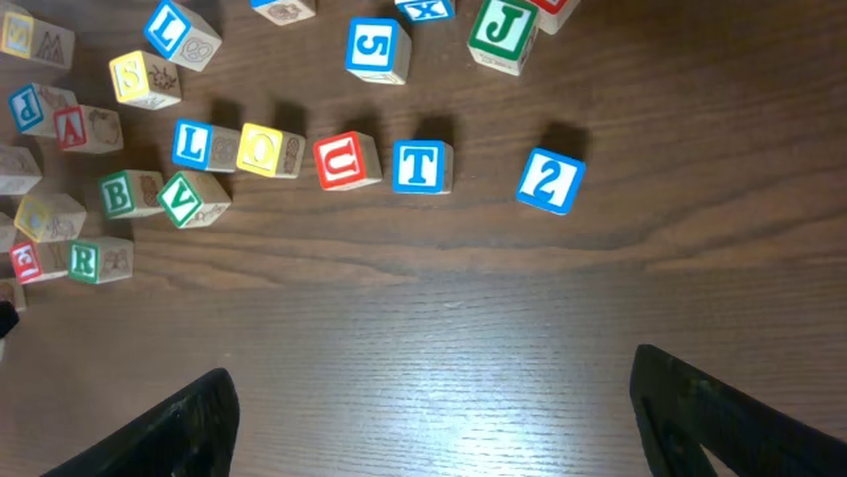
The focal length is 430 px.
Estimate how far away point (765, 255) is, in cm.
23.5
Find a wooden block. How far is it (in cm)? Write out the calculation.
Position in the image: (146, 78)
Opposite edges: (139, 50), (151, 109)
Size in the image = √((151 − 139)² + (109 − 50)²) = 60 px
Actual size ≈ 4.0 cm
Depth = focal length × actual size / size in the image = 430 × 4.0 / 60 = 28.7 cm
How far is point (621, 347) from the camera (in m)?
0.26
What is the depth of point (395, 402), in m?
0.30
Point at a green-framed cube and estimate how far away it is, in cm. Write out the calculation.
Position in the image: (130, 187)
Opposite edges: (130, 170), (132, 216)
Size in the image = √((132 − 130)² + (216 − 170)²) = 46 px
Actual size ≈ 3.4 cm
Depth = focal length × actual size / size in the image = 430 × 3.4 / 46 = 31.8 cm
